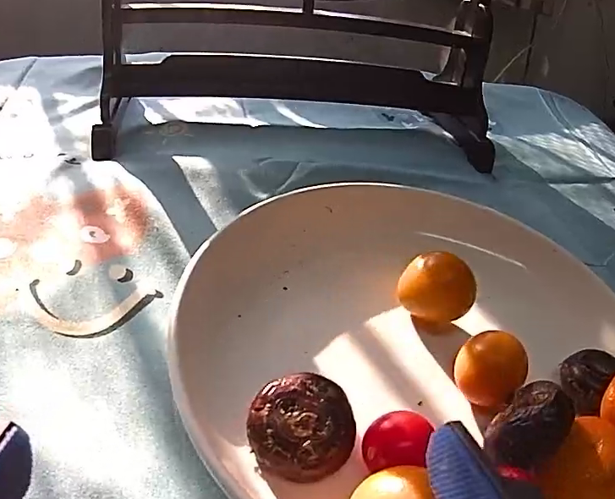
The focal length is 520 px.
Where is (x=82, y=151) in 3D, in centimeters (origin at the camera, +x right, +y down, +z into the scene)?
(-17.9, -8.1, 38.7)

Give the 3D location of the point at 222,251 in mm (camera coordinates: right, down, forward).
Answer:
(-43, 1, 261)

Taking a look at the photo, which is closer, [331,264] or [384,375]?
[384,375]

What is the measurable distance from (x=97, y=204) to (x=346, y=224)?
0.16 metres

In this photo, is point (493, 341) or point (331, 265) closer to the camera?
point (493, 341)

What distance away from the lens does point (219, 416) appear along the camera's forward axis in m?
0.20

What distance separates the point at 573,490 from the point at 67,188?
348 mm

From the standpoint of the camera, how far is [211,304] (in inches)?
9.52

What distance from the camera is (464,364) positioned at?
0.747ft

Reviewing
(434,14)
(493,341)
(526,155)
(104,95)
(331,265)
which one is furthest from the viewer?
(434,14)

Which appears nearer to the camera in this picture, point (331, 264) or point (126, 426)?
point (126, 426)

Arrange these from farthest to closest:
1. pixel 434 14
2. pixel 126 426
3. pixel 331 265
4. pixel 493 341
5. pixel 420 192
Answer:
1. pixel 434 14
2. pixel 420 192
3. pixel 331 265
4. pixel 493 341
5. pixel 126 426

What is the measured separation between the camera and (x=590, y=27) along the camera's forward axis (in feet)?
3.66

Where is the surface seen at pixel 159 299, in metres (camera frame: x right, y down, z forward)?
(-0.078, 0.026, 0.266)

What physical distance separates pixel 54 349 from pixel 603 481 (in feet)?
0.83

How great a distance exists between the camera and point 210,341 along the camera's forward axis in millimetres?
229

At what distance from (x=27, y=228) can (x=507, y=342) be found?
278mm

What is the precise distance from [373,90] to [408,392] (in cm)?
33.1

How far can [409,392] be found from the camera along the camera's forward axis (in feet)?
0.78

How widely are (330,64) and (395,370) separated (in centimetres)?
32.1

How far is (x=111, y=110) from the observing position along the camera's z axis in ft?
1.33

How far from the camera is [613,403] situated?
0.20 m

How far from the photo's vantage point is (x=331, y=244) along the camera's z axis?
0.31m
